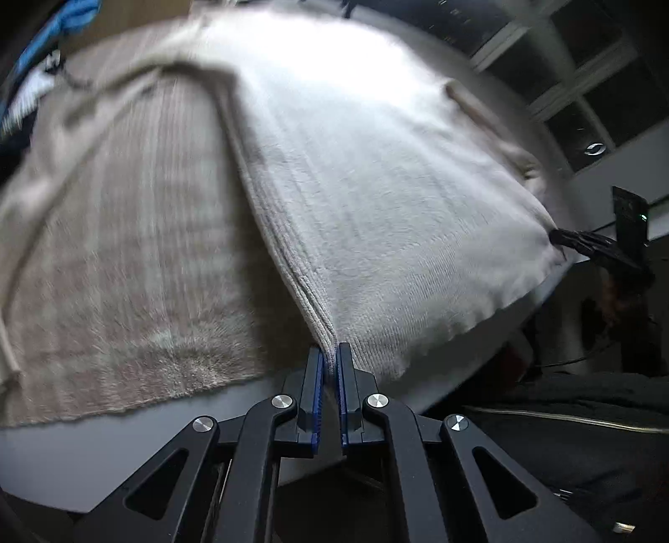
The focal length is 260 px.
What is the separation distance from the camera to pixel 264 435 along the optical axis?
0.203 feet

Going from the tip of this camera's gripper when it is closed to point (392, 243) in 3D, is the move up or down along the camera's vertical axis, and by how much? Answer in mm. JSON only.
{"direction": "up", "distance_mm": 61}

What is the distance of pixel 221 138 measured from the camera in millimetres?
176

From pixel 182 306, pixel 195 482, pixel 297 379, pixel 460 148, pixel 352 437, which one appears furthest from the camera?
pixel 460 148

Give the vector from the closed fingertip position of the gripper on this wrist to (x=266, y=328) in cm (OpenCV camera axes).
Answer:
(-4.2, -0.5, 3.1)

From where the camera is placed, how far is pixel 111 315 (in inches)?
4.89

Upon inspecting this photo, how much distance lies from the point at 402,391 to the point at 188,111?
300 mm

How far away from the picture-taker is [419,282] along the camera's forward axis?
162 mm

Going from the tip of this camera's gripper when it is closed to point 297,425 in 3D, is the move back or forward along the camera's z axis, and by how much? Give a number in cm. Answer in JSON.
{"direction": "back", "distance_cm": 5.8}

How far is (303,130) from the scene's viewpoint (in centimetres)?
18.1

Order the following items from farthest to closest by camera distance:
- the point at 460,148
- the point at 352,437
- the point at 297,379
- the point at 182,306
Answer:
the point at 460,148 → the point at 182,306 → the point at 297,379 → the point at 352,437

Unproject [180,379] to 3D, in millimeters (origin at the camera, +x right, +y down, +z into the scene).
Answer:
(-95, 62, 135)

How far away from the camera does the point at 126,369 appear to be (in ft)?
0.40

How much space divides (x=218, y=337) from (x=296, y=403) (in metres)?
0.09

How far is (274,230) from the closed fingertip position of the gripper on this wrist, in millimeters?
69

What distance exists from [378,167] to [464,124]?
0.793 ft

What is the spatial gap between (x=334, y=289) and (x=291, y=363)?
2.37 inches

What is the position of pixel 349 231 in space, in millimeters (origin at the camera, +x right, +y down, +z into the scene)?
(12, -33, 166)

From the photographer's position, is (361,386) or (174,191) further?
(174,191)

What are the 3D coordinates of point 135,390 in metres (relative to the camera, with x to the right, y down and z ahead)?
(-0.127, 0.071, 0.120)

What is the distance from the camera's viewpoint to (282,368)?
15.9cm

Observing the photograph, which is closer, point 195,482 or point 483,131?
point 195,482

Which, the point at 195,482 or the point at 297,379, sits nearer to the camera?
the point at 195,482

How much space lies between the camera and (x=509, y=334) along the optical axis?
23.3cm

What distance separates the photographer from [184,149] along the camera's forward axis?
16.2cm

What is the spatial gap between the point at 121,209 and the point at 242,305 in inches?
4.81

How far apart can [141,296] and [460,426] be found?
0.18 metres
